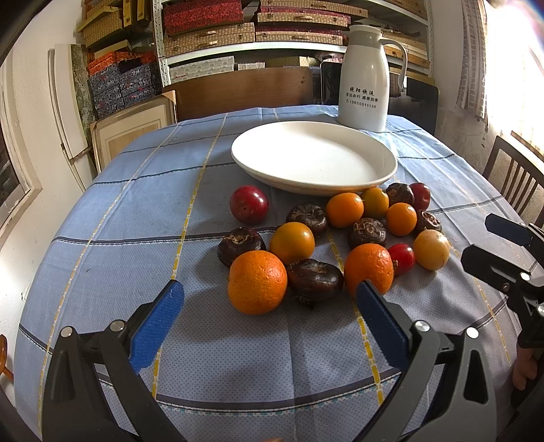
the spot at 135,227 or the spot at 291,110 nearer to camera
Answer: spot at 135,227
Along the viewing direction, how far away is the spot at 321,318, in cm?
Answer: 14.5
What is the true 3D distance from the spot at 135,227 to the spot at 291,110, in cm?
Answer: 58.7
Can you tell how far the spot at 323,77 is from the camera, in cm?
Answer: 98.2
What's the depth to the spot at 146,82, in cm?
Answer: 94.3
